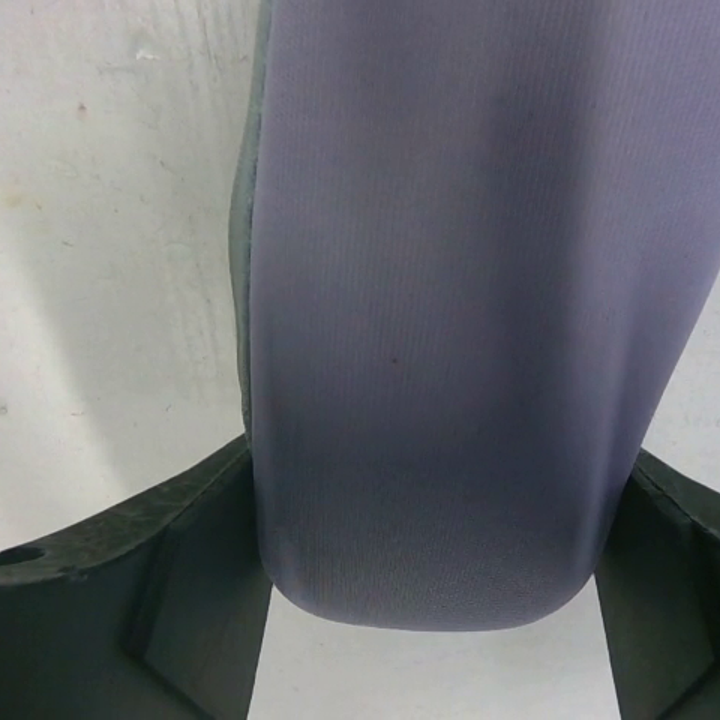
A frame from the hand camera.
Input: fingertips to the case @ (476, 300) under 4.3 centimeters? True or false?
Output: False
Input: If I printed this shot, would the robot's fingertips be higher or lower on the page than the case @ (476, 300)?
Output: Lower
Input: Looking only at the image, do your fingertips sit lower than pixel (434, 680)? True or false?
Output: False
